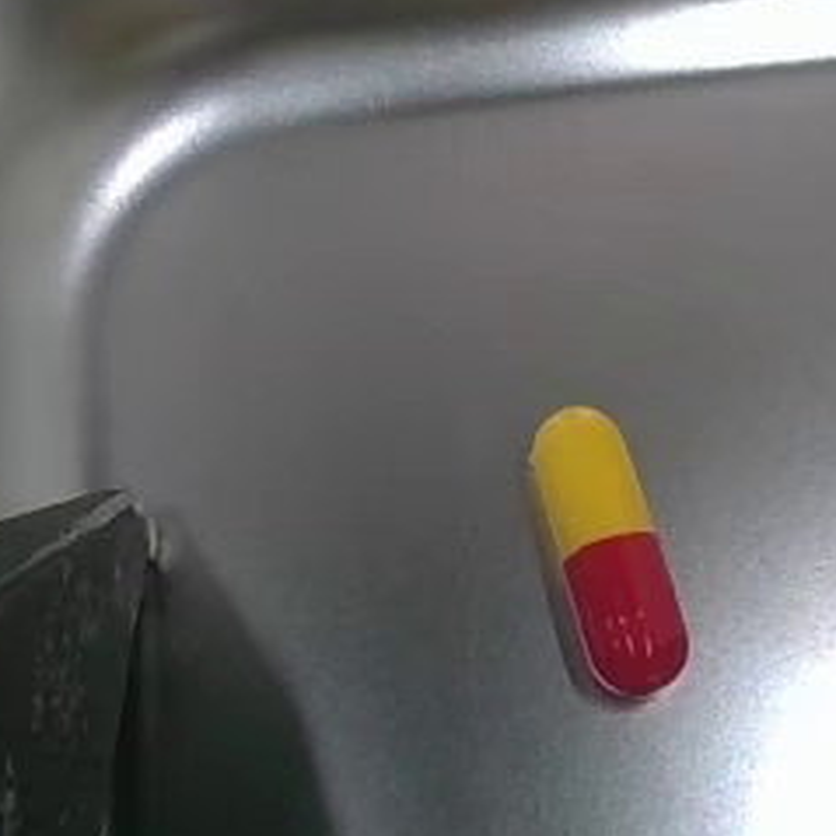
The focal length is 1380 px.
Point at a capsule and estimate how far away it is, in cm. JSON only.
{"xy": [603, 543], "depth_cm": 9.9}
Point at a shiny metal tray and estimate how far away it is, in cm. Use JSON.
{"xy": [278, 75], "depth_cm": 11.6}
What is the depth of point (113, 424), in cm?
10.8
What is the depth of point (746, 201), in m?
0.115
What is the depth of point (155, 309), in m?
0.111
